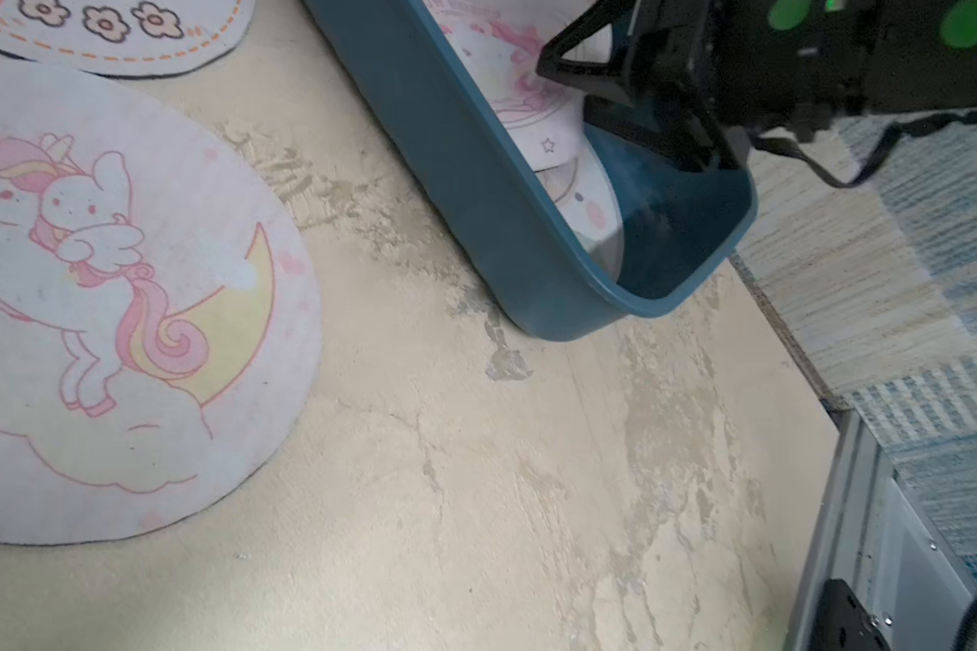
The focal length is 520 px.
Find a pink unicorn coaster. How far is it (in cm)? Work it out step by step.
Position in the image: (13, 289)
Edges: (15, 62), (15, 542)
Size in pixels = 542 - 62 = 480 px
Actual size: about 16.9 cm
Distance from the camera = focal length * actual size / size in pixels = 520 * 16.9 / 480 = 18.3 cm
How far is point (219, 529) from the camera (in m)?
0.18
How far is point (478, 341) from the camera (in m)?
0.28
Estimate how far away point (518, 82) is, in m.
0.35
